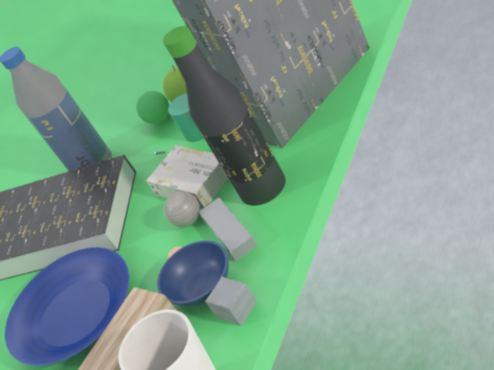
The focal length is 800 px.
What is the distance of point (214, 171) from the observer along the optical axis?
0.975 m

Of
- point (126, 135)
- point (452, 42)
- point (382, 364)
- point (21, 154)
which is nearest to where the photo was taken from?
point (126, 135)

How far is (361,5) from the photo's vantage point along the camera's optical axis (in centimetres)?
114.7

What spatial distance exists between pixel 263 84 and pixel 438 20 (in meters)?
1.308

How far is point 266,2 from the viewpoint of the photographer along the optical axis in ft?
3.003

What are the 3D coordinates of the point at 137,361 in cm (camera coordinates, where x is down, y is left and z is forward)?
(16.6, 10.2, 74.9)

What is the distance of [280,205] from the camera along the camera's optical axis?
3.034 ft

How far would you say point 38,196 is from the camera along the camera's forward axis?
1.081m

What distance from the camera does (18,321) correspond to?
0.945m

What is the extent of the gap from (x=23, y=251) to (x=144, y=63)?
0.413 metres

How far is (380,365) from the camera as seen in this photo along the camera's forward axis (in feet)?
4.795

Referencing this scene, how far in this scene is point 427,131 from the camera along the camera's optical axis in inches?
72.41

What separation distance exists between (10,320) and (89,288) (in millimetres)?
100

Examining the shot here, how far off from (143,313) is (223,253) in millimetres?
109

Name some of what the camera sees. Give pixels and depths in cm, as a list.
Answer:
- ball (152, 107): 111.6 cm
- block (231, 301): 80.7 cm

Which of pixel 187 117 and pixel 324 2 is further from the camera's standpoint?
pixel 187 117

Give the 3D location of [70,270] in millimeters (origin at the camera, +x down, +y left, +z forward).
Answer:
(104, 216, 978)

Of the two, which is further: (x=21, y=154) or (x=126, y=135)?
(x=21, y=154)
